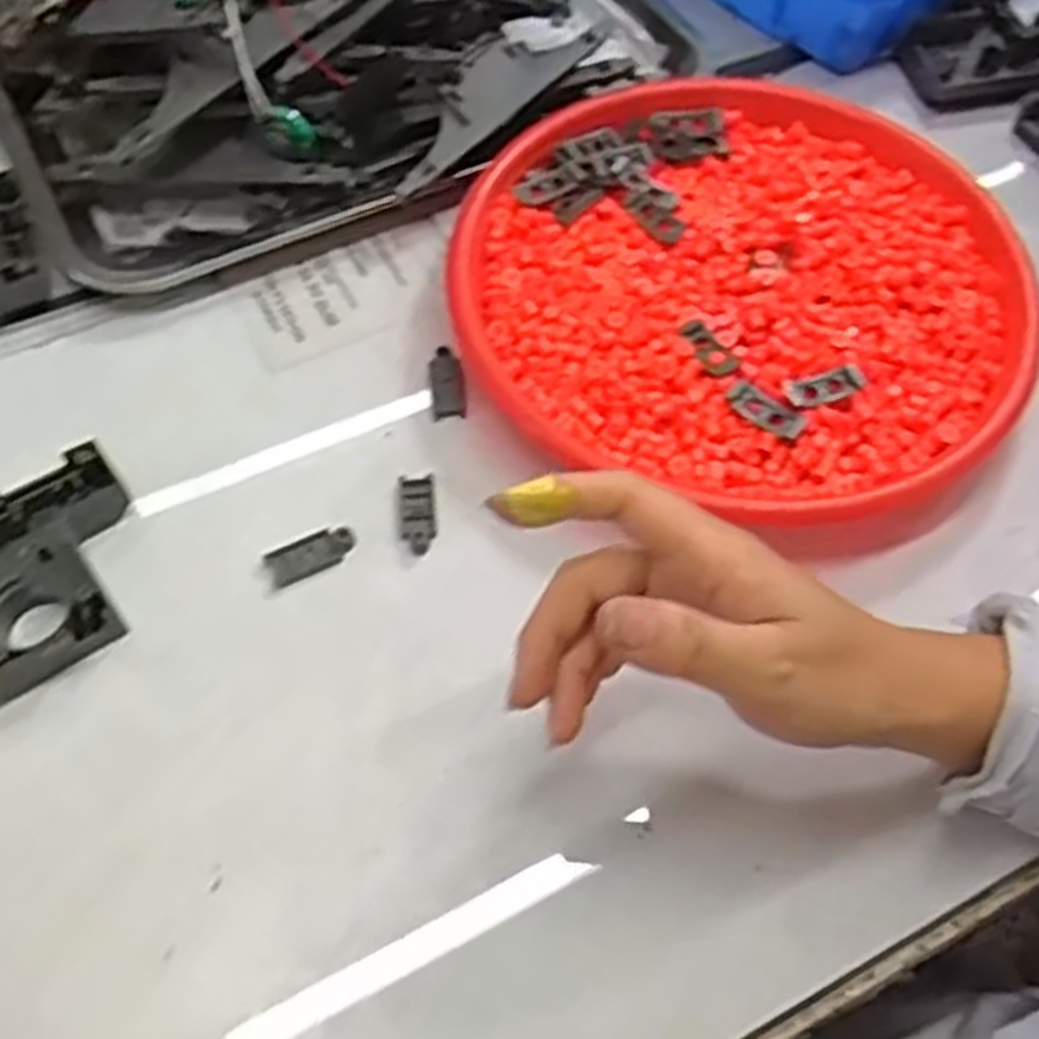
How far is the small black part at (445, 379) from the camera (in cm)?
46.9
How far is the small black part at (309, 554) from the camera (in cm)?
42.6
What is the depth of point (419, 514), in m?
0.435
